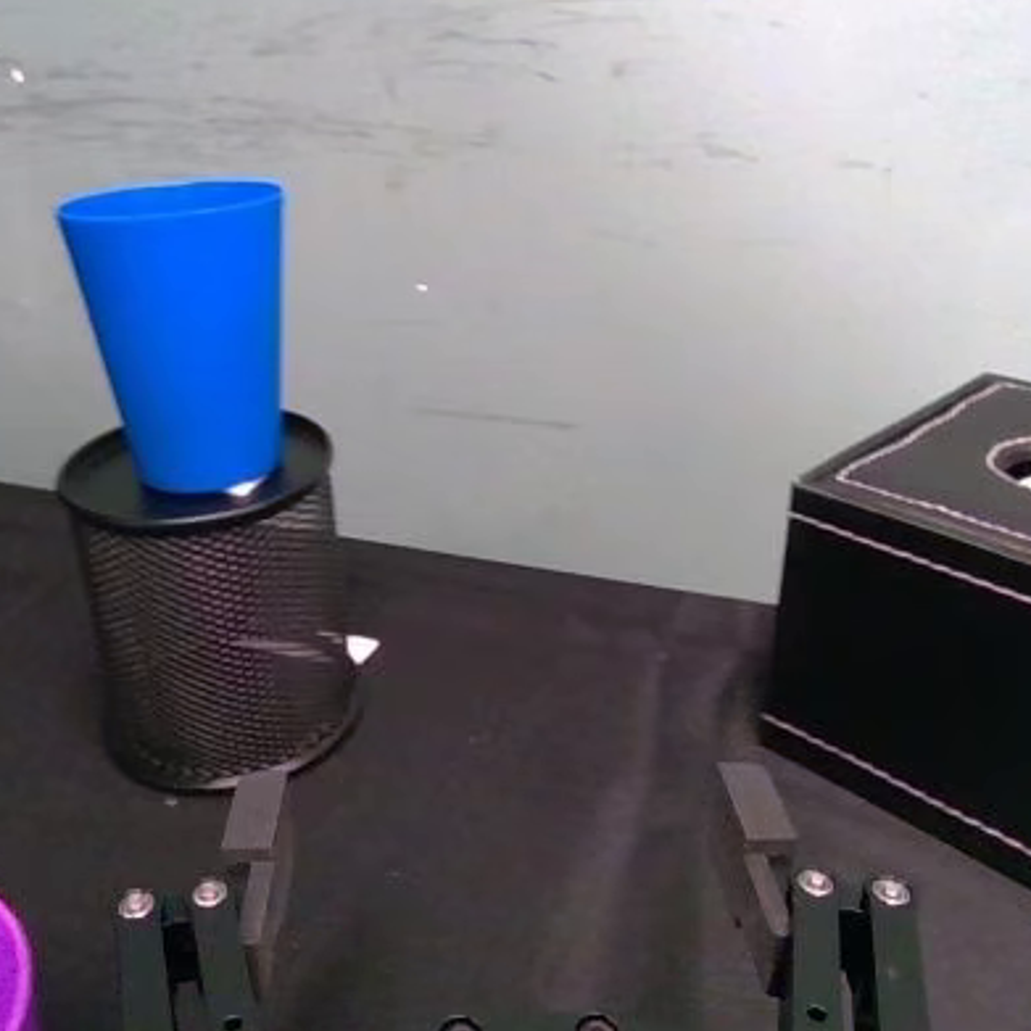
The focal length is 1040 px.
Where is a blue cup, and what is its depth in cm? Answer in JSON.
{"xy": [177, 262], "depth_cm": 27.0}
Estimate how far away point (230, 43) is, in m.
0.692
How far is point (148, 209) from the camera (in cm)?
31.4
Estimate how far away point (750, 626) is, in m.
0.399
